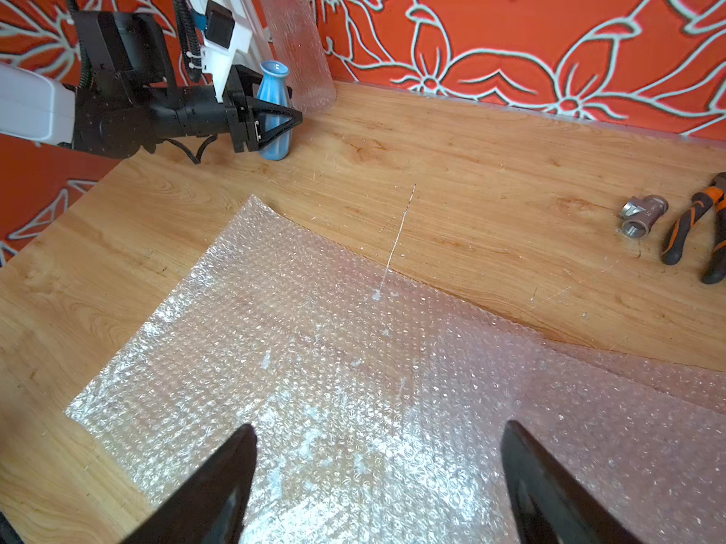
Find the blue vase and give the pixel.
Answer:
[272,91]

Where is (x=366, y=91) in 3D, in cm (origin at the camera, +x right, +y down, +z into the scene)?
(0.9, -32.2, 57.7)

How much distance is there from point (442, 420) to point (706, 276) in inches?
12.41

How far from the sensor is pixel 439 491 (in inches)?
10.24

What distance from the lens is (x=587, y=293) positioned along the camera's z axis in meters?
0.32

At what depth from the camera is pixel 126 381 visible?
36.2 centimetres

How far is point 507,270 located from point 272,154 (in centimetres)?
39.4

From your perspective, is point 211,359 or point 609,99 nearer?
point 211,359

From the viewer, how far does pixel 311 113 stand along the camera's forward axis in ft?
1.87

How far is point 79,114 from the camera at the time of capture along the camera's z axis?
0.34m

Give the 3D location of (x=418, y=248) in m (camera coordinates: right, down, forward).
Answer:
(0.071, -0.029, 0.387)

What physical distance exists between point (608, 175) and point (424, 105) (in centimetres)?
30.3

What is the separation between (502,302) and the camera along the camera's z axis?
33.3cm

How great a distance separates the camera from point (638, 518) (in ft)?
0.75

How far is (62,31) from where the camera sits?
0.51 metres

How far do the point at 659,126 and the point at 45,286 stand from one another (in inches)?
36.54

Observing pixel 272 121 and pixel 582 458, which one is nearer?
pixel 582 458

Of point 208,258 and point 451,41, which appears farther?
point 451,41
